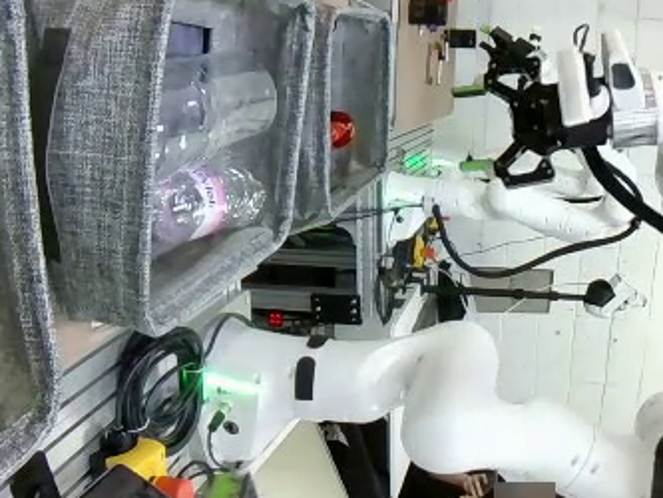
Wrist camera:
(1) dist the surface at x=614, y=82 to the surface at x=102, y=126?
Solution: Close to 509 millimeters.
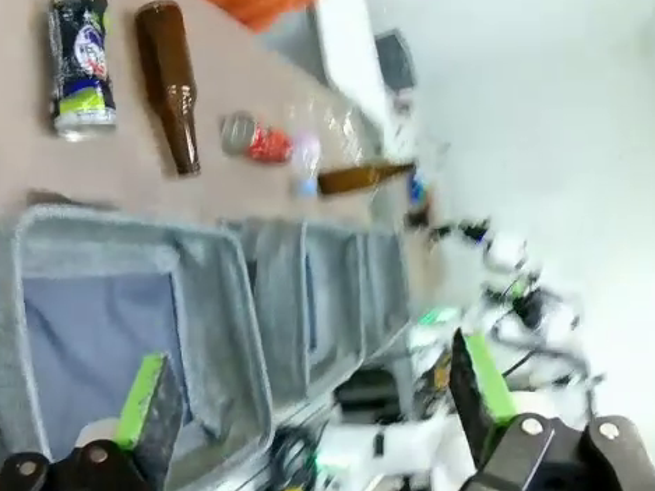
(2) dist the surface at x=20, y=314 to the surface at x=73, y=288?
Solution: Close to 138 millimeters.
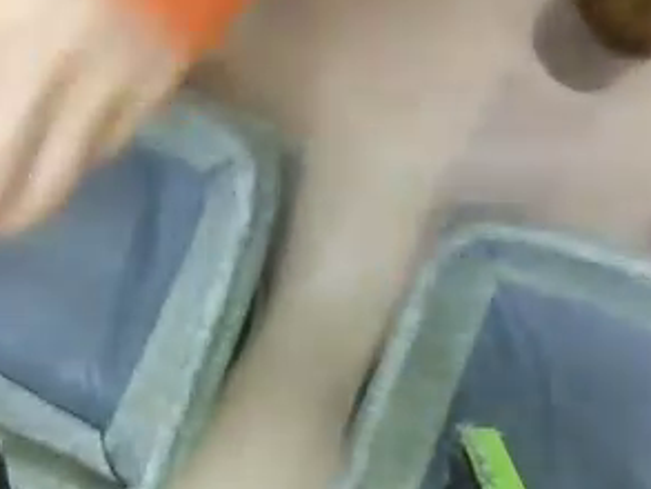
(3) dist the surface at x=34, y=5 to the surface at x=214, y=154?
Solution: Close to 168 millimeters.
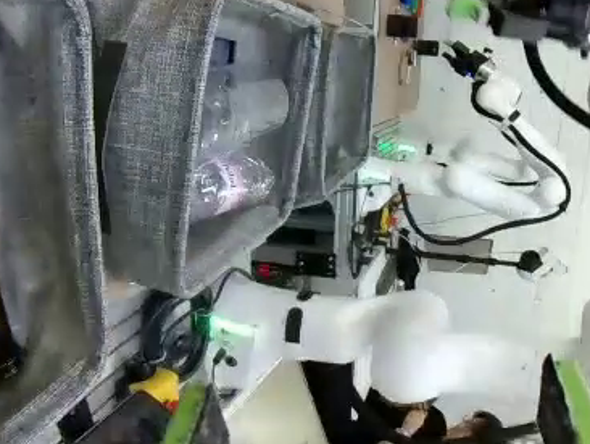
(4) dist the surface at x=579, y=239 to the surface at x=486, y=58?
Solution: Close to 1831 millimeters.
